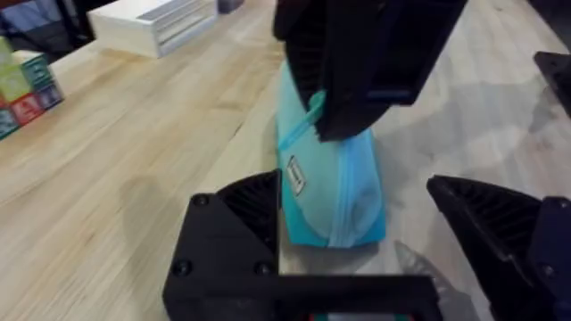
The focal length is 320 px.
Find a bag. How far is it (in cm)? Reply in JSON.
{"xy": [335, 191], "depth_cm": 20.9}
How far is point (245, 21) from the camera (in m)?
0.73
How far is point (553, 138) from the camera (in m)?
0.41
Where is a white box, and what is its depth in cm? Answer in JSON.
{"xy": [156, 20], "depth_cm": 50.0}
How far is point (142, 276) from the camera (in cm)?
23.4
